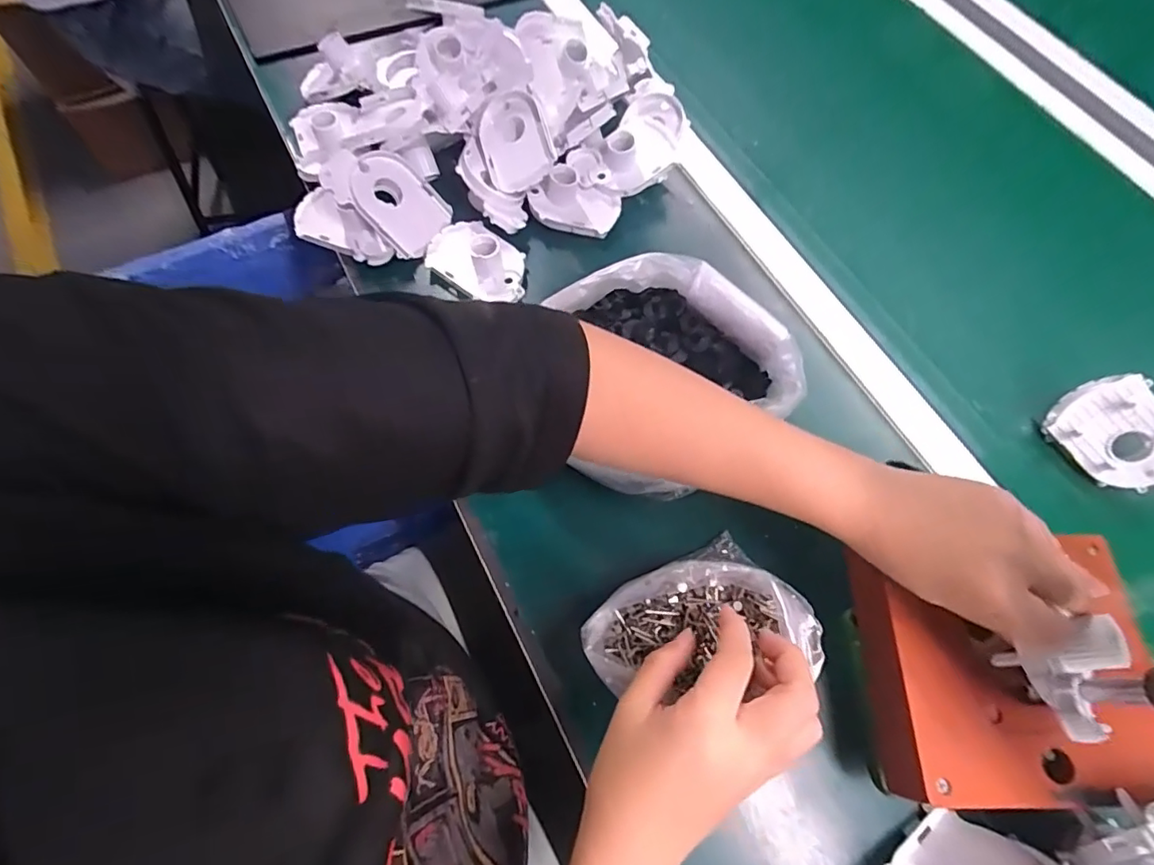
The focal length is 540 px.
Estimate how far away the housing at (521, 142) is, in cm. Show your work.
Edges: (494, 94), (528, 190)
Physical size ≈ 9.5 cm
Size in pixels = sqrt((528 - 494)^2 + (190 - 94)^2) = 102 px
Distance = focal length * physical size / size in pixels = 540 * 9.5 / 102 = 50.3 cm
